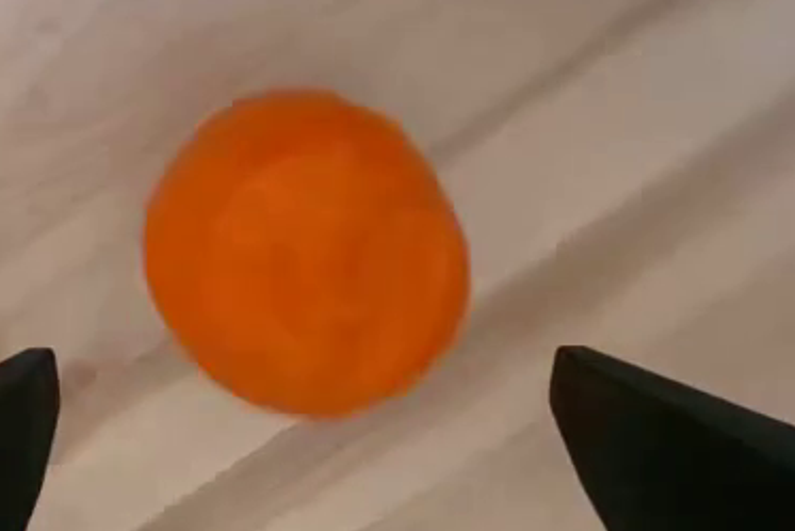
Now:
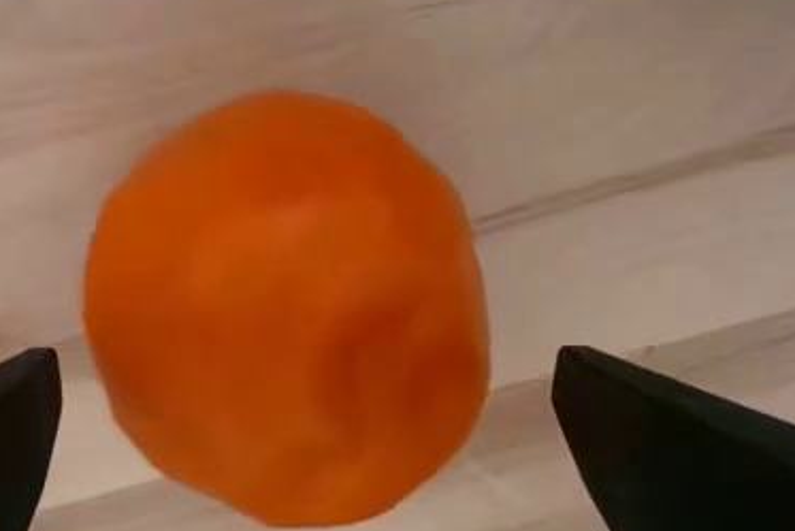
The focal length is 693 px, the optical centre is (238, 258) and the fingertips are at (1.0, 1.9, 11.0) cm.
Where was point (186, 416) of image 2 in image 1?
[248, 350]
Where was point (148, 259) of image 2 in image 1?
[188, 235]
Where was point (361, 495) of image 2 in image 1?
[391, 371]
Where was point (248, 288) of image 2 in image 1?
[264, 235]
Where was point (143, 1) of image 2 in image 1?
[124, 73]
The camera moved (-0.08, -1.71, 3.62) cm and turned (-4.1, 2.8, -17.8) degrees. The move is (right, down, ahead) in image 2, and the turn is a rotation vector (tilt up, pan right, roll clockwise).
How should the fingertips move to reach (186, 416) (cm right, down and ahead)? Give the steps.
Match in image 1: (248, 350)
Lens distortion: small
With the camera's turn undone = (248, 350) rotated by (4.1, -2.8, 17.8) degrees = (194, 294)
Parallax in y = 294 - 416 = -122 px
Pixels from centre = 294 - 258 = 36 px
Depth = (focal length × move down - pixels from centre × move ahead) / parallax = (693 × (-1.71) - 36 × 3.62) / (-122) = (-1185.03 - 130.32) / (-122) = -1315.35 / (-122) = 10.8 cm
Right of the camera = (x - centre x) × depth / focal length = (186 - 238) × 10.8 / 693 = -0.8 cm
Down from the camera = (y - centre y) × depth / focal length = (416 - 258) × 10.8 / 693 = 2.5 cm
From the fingertips = (right, down, depth) - fingertips = (-0.8, 2.5, 10.8) - (1.0, 1.9, 11.0) = (-1.8, 0.6, -0.2) cm
Between the fingers? yes
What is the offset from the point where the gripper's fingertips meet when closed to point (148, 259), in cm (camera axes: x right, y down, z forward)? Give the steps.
Match in image 1: (188, 235)
Lens distortion: small
With the camera's turn undone = (188, 235) rotated by (4.1, -2.8, 17.8) degrees = (171, 166)
Parallax in y = 166 - 259 = -93 px
Pixels from centre = 166 - 258 = -92 px
Depth = (focal length × move down - pixels from centre × move ahead) / parallax = (693 × (-1.71) - (-92) × 3.62) / (-93) = (-1185.03 - (-333.04)) / (-93) = -851.99 / (-93) = 9.2 cm
Right of the camera = (x - centre x) × depth / focal length = (148 - 238) × 9.2 / 693 = -1.2 cm
Down from the camera = (y - centre y) × depth / focal length = (259 - 258) × 9.2 / 693 = 0.0 cm
From the fingertips = (right, down, depth) - fingertips = (-1.2, 0.0, 9.2) - (1.0, 1.9, 11.0) = (-2.2, -1.9, -1.8) cm
Between the fingers? no
